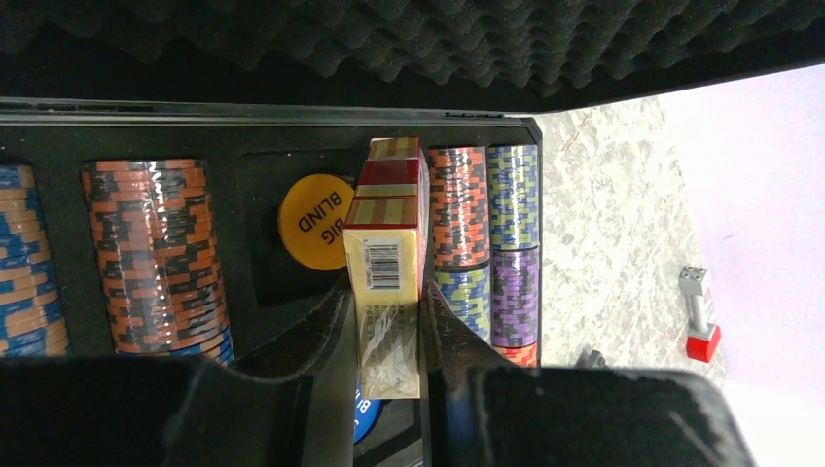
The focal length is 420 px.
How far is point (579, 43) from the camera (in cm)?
20.5
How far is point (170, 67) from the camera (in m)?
0.145
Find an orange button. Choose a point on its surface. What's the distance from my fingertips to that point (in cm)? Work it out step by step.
Where the fingertips would meet: at (394, 285), depth ≈ 14.9 cm
Orange button: at (313, 208), depth ≈ 20.6 cm
Ahead = object depth − fingertip depth = 20.6 − 14.9 = 5.7 cm
Right of the fingertips ≈ -4.2 cm
Down from the fingertips ≈ -3.1 cm
Distance = √(ahead² + right² + down²) = √(5.7² + (-4.2)² + (-3.1)²) = 7.7 cm
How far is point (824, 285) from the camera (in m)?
0.622
